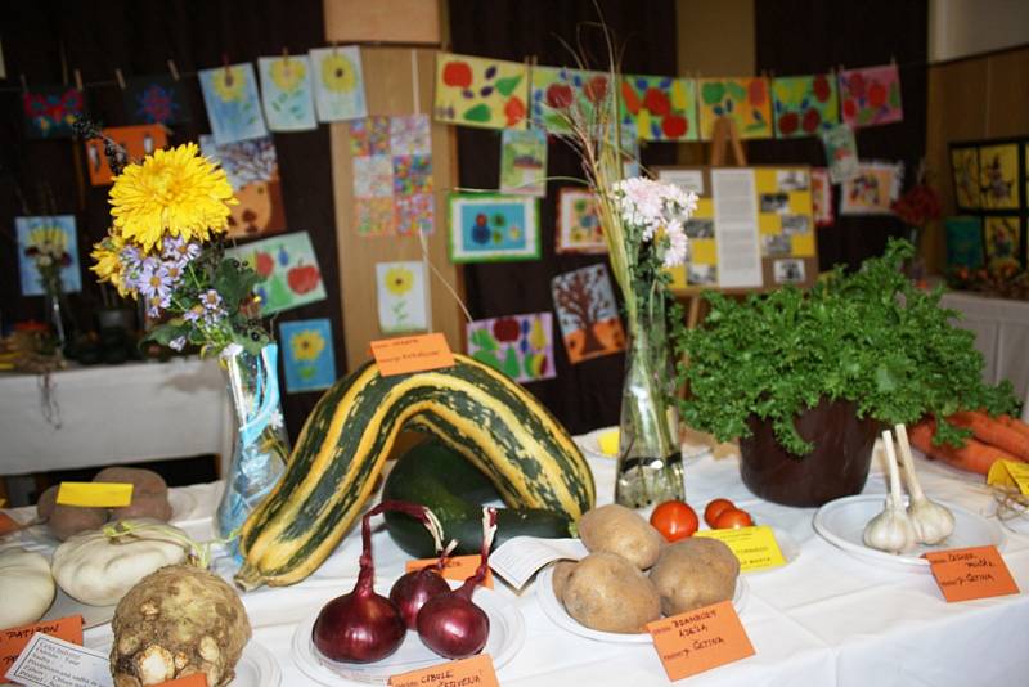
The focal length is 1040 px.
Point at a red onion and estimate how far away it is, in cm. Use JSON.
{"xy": [364, 607], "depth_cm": 89.7}
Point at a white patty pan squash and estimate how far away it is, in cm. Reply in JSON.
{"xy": [116, 560], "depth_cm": 99.3}
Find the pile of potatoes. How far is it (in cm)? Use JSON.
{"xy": [627, 579], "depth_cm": 94.3}
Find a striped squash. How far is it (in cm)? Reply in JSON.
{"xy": [369, 440], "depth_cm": 112.5}
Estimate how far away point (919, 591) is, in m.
1.029
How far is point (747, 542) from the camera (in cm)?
110.5
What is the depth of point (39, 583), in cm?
98.4
